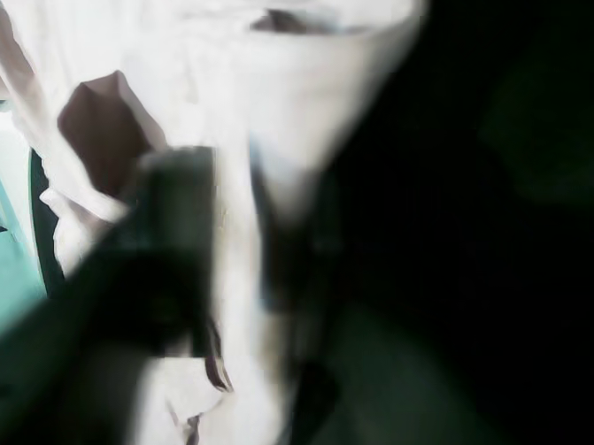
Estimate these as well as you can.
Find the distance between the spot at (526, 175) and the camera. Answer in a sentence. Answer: Its depth is about 9.5 cm.
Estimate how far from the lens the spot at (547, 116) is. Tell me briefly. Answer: 9.2 cm.
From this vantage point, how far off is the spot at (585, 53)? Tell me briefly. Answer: Depth: 8.4 cm.
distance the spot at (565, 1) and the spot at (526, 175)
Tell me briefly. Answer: Roughly 3.0 cm in a straight line.
